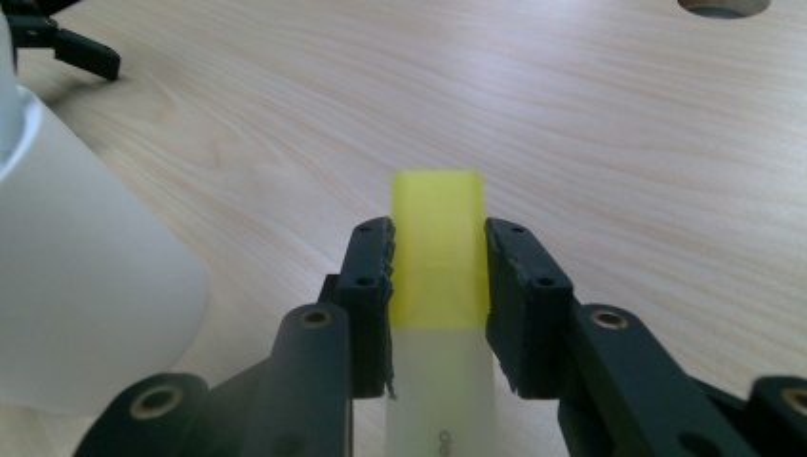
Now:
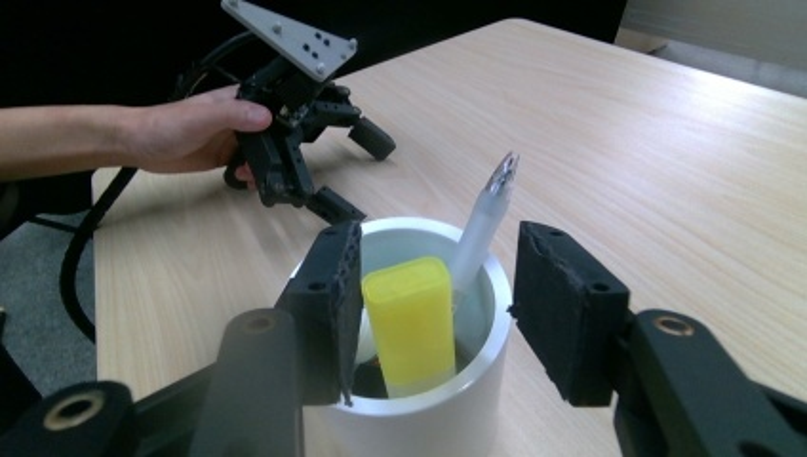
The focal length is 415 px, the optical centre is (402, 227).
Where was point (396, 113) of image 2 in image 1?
[142, 28]
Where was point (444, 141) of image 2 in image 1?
[192, 45]
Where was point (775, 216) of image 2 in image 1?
[504, 38]
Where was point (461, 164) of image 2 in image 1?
[207, 64]
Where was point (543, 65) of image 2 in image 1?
out of view
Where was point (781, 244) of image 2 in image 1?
[505, 62]
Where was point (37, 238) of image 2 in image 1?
out of view
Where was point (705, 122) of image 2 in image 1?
out of view
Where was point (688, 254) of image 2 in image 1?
[421, 92]
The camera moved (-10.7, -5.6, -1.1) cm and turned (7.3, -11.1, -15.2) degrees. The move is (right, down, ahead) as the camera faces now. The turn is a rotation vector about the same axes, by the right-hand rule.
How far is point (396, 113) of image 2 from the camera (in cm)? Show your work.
In image 1: (142, 28)
Lens distortion: small
Corrected for the turn = (142, 28) rotated by (-7.3, 11.1, 15.2) degrees = (298, 60)
Shift in x = 298 − 396 = -98 px
Pixels from centre = 298 − 402 = -104 px
Depth = (focal length × move right − pixels from centre × move ahead) ÷ shift = (415 × (-10.7) − (-104) × (-1.1)) ÷ (-98) = (-4440.5 − 114.4) ÷ (-98) = -4554.9 ÷ (-98) = 46.5 cm
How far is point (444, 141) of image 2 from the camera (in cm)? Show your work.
In image 1: (192, 45)
Lens distortion: small
Corrected for the turn = (192, 45) rotated by (-7.3, 11.1, 15.2) degrees = (333, 81)
Shift in x = 333 − 444 = -111 px
Pixels from centre = 333 − 402 = -69 px
Depth = (focal length × move right − pixels from centre × move ahead) ÷ shift = (415 × (-10.7) − (-69) × (-1.1)) ÷ (-111) = (-4440.5 − 75.9) ÷ (-111) = -4516.4 ÷ (-111) = 40.7 cm
